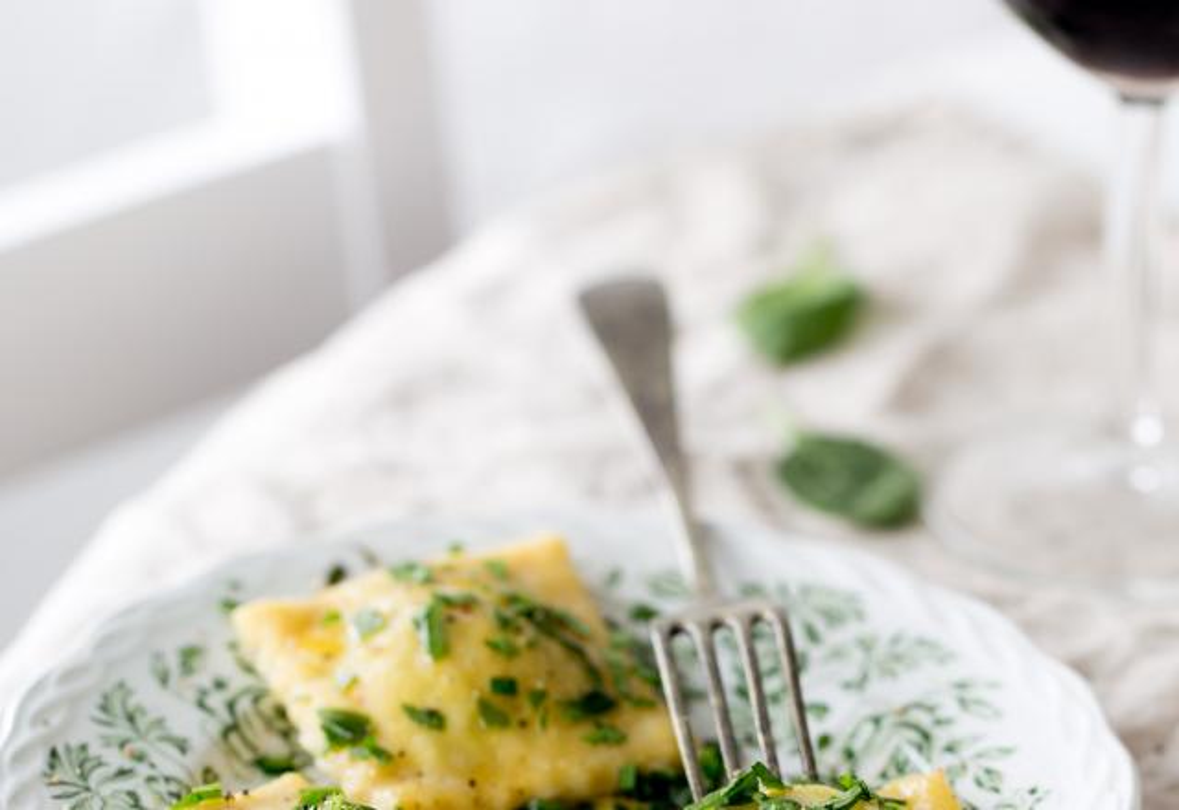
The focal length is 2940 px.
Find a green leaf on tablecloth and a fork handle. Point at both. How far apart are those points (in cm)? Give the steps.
Green leaf on tablecloth: at (852, 479), depth ≈ 68.1 cm
Fork handle: at (653, 396), depth ≈ 64.3 cm
Offset across the image ≈ 5.1 cm
Depth offset = 68.1 - 64.3 = 3.8 cm
Total distance = √(offset across the image² + depth offset²) = √(5.1² + 3.8²) = 6.4 cm
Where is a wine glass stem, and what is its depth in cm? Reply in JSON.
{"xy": [1139, 269], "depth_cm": 65.0}
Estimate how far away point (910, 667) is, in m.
0.563
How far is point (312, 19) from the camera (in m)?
0.895
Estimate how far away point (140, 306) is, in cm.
83.3
